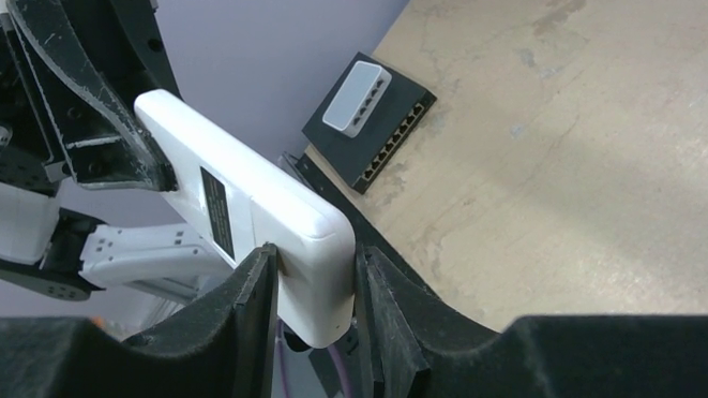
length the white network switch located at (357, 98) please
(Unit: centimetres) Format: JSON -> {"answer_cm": 10.6}
